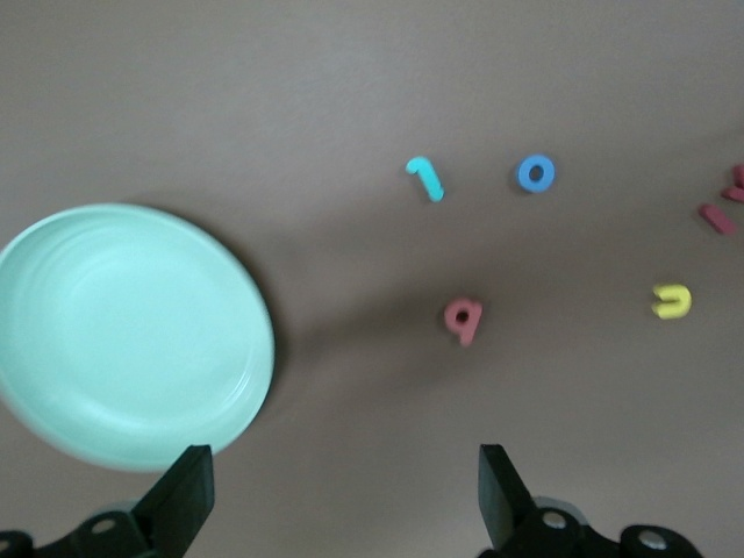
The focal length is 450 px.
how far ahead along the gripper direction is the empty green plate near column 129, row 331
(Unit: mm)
165 millimetres
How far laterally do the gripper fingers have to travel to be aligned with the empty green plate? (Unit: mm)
left 170 millimetres
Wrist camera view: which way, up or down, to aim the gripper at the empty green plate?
up
